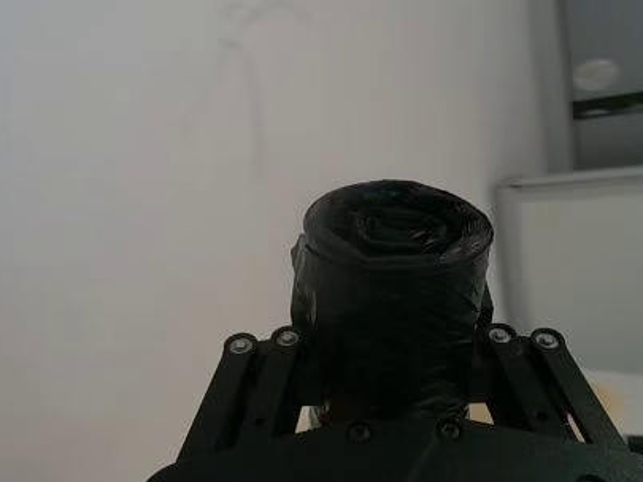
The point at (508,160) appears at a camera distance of nine hundred thirty-seven millimetres.
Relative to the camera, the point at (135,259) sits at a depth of four hundred thirty-seven millimetres.
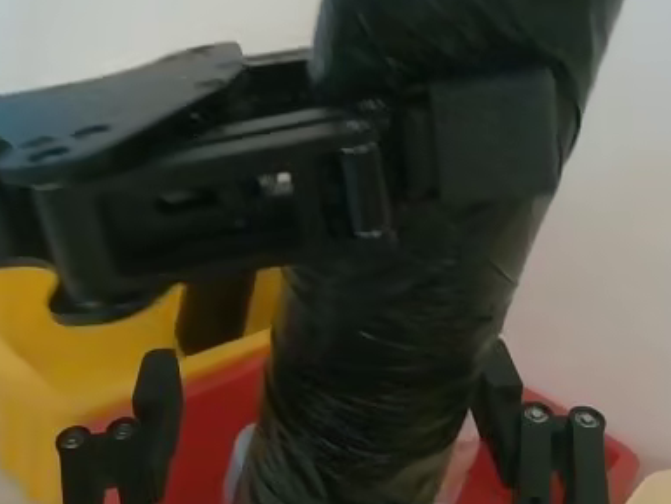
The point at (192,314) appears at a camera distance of four hundred sixty-five millimetres.
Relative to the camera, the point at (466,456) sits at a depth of three hundred thirty-five millimetres.
